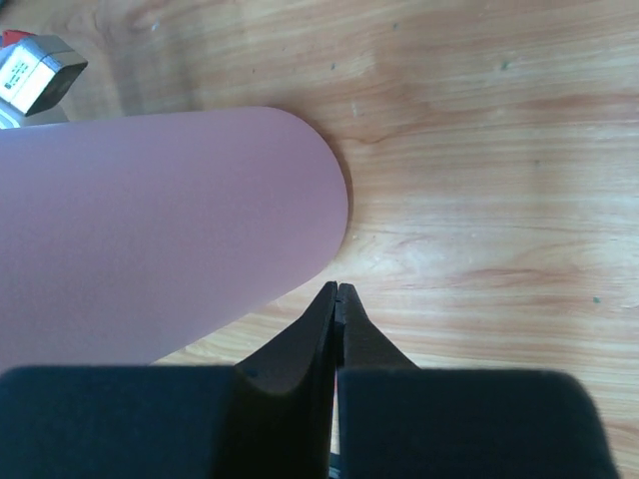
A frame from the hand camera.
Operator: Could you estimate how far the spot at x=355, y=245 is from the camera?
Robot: Estimated at 29.4 cm.
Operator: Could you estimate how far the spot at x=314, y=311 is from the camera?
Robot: Estimated at 11.5 cm.
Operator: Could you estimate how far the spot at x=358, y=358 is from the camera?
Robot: Estimated at 8.2 cm.
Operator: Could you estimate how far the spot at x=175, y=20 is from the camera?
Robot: Estimated at 32.5 cm.
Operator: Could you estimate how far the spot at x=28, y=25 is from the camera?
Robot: Estimated at 41.8 cm.
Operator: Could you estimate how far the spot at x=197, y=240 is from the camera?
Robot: Estimated at 19.6 cm.
